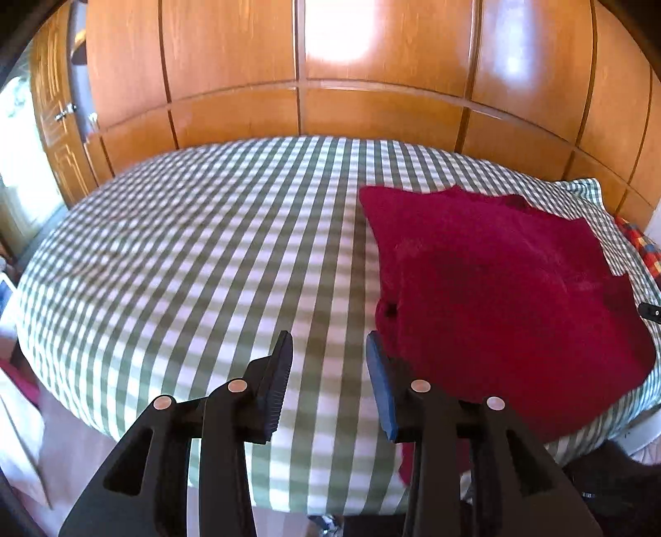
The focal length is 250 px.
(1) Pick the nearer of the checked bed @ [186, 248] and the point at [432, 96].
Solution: checked bed @ [186, 248]
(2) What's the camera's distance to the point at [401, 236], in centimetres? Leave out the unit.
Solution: 25.4
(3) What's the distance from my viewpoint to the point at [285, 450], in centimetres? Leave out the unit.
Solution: 14.4
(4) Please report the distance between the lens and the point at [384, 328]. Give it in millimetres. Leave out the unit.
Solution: 198
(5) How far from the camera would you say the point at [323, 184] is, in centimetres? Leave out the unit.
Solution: 37.3
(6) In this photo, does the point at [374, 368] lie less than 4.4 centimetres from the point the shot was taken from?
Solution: no
